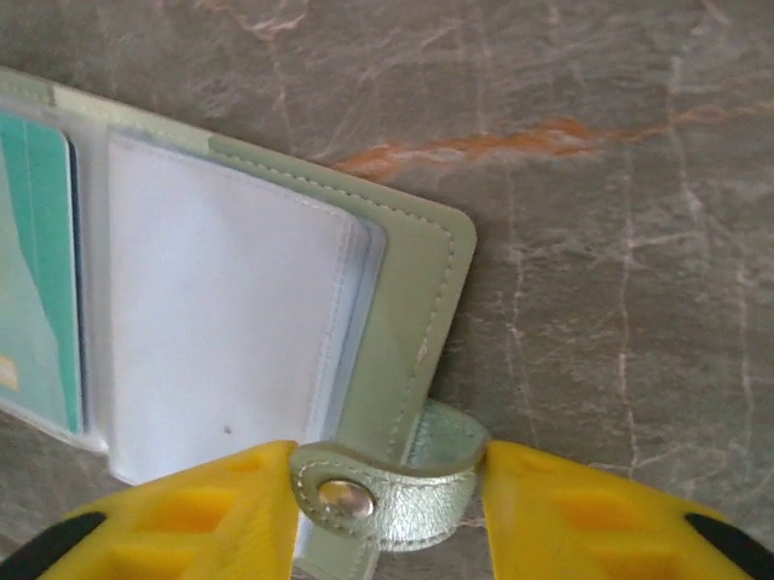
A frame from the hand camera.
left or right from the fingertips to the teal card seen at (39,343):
left
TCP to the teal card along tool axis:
4.6cm
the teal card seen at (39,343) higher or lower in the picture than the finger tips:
higher
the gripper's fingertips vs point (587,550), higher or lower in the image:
higher
